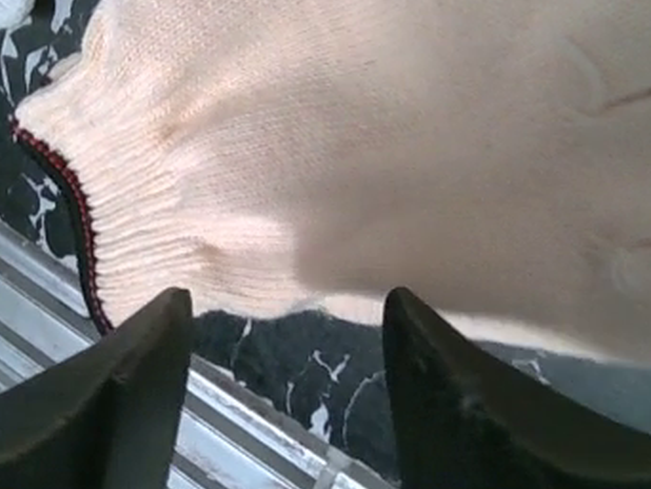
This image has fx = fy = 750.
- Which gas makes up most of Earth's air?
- nitrogen
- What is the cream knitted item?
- a work glove, it seems
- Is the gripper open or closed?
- open
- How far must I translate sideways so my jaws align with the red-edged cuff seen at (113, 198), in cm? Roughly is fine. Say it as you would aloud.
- Five centimetres left
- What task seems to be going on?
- picking up a glove
